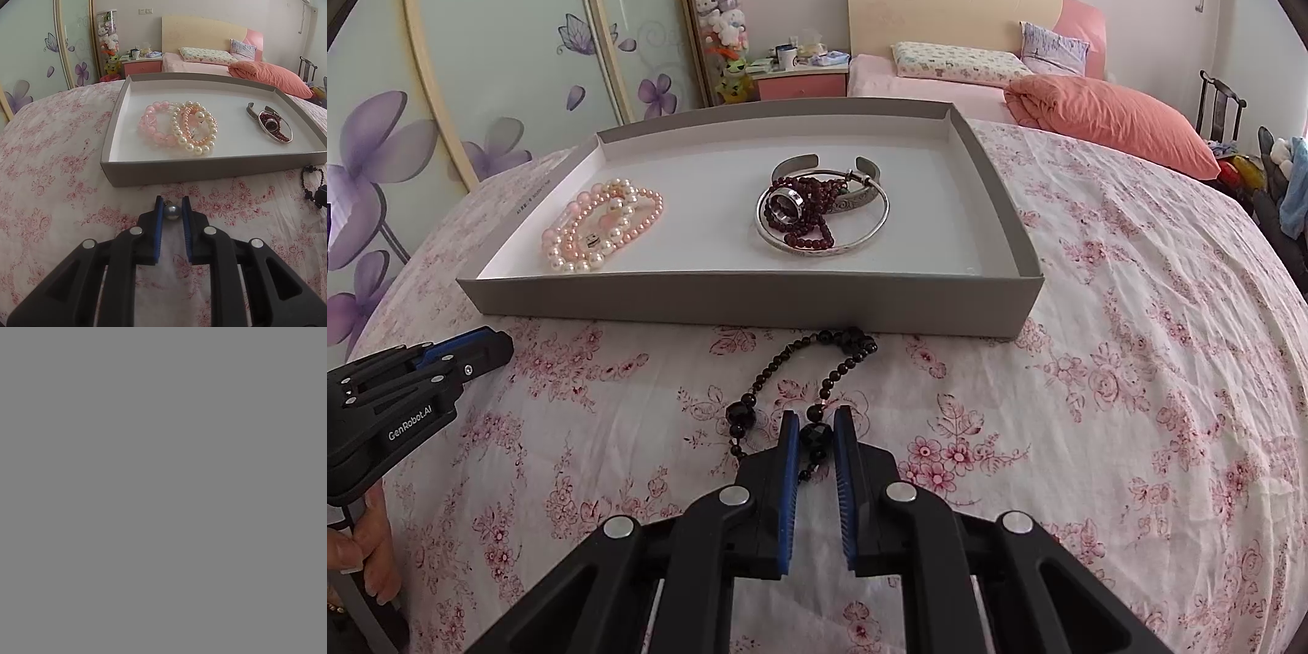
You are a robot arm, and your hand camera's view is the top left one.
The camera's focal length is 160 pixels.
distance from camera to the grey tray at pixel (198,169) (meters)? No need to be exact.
0.12
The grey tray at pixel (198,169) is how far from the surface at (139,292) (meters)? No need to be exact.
0.11
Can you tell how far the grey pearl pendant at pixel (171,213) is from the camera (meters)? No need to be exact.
0.12
